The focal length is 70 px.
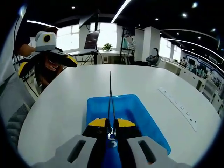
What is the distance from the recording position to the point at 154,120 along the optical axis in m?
0.166

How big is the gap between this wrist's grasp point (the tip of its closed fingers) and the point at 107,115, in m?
0.061

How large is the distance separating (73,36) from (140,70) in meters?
4.522

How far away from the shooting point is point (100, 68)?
21.24 inches

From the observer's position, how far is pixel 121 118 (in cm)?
17.6

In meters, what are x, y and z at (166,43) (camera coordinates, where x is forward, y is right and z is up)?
(3.565, 3.902, 3.035)

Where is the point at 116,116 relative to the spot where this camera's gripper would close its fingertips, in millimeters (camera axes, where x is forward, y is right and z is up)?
(53, 6, -20)

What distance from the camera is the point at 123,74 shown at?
0.459 metres

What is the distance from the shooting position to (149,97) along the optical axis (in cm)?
25.9

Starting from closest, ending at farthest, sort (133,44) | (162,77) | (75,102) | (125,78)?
1. (75,102)
2. (125,78)
3. (162,77)
4. (133,44)

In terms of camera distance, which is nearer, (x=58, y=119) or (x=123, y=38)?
(x=58, y=119)

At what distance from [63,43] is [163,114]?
502.4cm

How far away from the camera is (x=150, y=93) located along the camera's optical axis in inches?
11.28

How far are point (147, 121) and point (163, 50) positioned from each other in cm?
560.5

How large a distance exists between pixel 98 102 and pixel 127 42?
1832 millimetres

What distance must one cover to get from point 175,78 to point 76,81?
0.837 metres

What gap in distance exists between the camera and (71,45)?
3.400 meters

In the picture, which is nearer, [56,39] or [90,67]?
[90,67]

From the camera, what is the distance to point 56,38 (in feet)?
9.391

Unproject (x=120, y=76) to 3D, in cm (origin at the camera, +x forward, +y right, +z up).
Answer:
(42.0, 4.5, 5.0)

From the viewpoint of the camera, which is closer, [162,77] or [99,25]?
[162,77]

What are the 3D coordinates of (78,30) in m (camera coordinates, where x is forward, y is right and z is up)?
(3.044, -1.933, 3.212)

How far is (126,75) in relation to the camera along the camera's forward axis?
1.467ft

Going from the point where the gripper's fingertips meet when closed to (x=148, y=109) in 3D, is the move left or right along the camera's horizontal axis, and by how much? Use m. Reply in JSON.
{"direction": "right", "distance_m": 0.112}

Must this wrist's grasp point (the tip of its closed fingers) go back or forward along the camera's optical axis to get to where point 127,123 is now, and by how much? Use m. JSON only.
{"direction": "back", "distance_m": 0.035}

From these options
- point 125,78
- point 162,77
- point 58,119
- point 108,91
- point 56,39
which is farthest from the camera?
point 56,39
